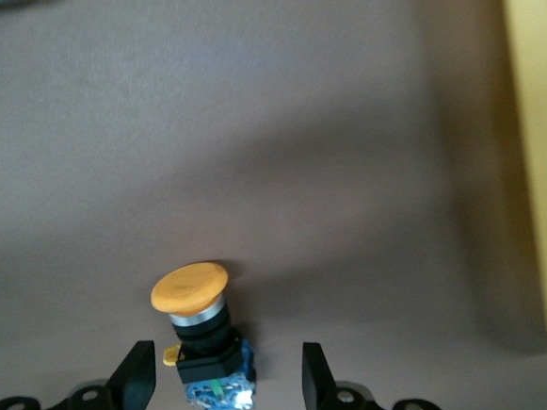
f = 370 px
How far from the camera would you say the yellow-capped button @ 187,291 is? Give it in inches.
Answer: Somewhere near 6.9 inches.
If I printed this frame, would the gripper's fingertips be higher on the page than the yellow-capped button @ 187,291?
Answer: No.
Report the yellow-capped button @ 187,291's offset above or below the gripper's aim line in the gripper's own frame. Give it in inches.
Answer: 1.1 inches up in the tool frame.
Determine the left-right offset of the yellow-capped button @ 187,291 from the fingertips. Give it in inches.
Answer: 0.8 inches to the left or so.
